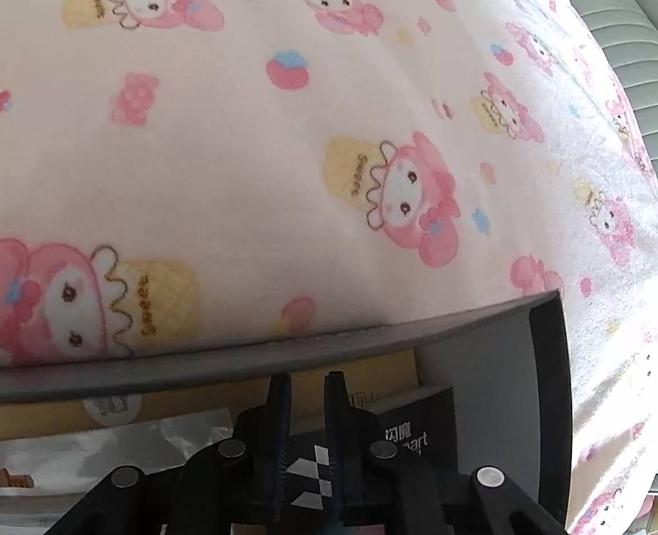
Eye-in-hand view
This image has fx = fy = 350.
which farther the surface at (28, 221) vs the surface at (337, 117) ... surface at (337, 117)
which farther the surface at (504, 216) vs the surface at (189, 440) ... surface at (504, 216)
which farther the surface at (496, 527) vs the surface at (507, 285) ... surface at (507, 285)
true distance the surface at (189, 440) to the surface at (28, 221) (cm) ... 11
distance from camera to the surface at (501, 329) (cm) ... 14
